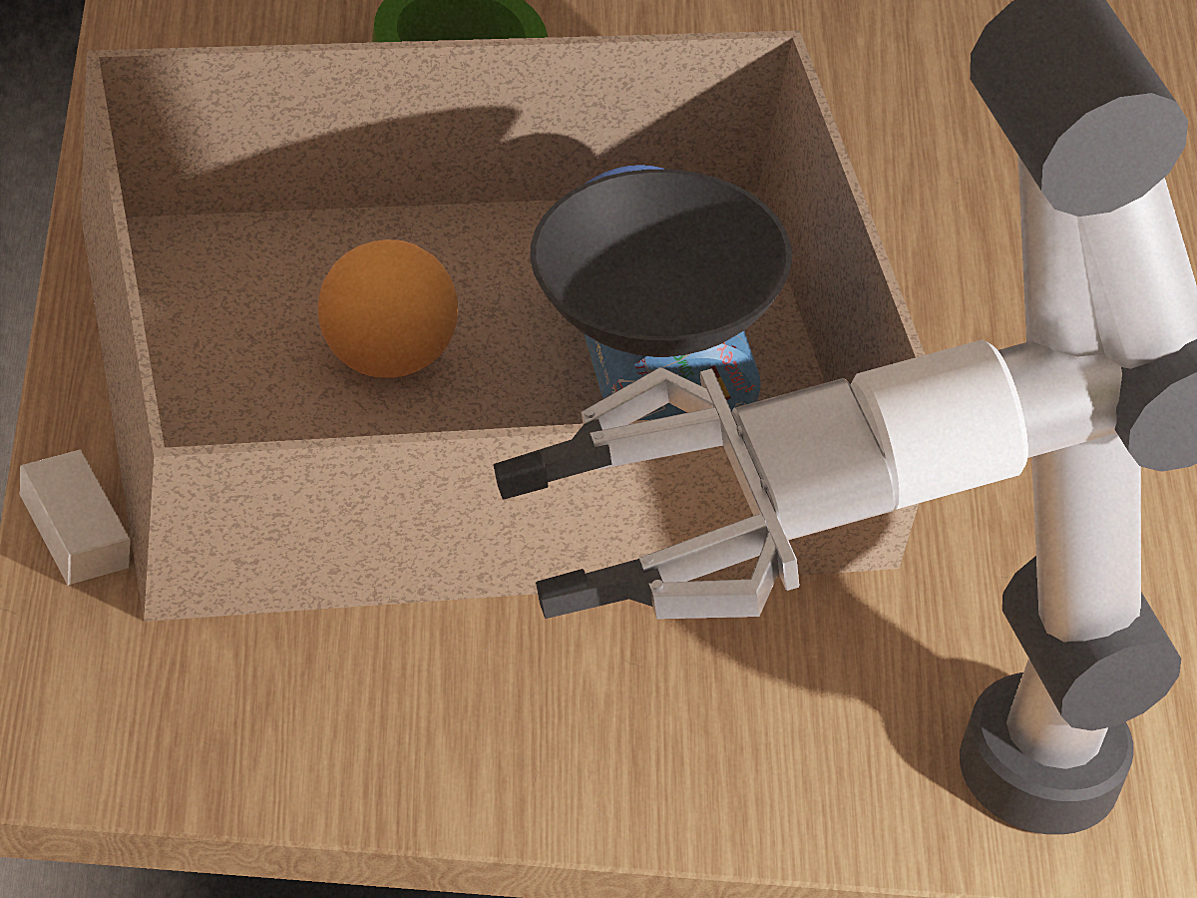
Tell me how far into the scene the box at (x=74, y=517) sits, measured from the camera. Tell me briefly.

It's about 167 cm away.

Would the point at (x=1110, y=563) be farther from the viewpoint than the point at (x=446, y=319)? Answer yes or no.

No.

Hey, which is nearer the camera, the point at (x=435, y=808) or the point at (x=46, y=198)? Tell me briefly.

The point at (x=435, y=808), by the look of it.

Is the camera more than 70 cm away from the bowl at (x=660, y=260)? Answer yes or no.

Yes.

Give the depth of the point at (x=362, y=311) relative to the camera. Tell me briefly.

About 175 cm.

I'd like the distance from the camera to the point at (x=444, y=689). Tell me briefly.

Approximately 166 cm.

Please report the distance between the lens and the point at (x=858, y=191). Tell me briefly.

Roughly 178 cm from the viewpoint.

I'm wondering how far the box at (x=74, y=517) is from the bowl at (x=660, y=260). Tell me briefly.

I'd say 34 cm.

